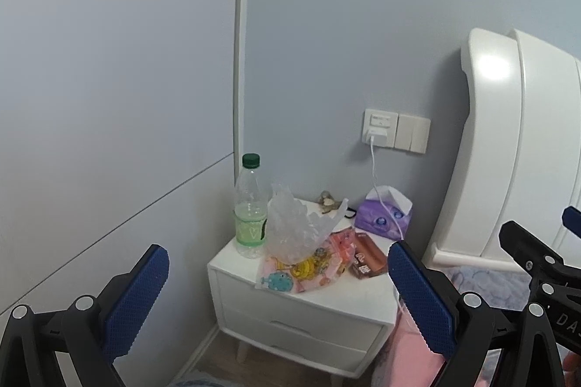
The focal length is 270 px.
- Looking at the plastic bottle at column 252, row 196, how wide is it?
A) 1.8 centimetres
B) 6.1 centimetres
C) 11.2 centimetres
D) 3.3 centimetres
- B)
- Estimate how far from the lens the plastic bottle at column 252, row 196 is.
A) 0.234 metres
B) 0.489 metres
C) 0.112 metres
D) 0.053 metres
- B)
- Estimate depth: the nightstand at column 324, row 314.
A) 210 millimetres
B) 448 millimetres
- B)
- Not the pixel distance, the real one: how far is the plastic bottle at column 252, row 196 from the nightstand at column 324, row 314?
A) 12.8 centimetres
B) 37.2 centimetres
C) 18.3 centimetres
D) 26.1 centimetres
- D)
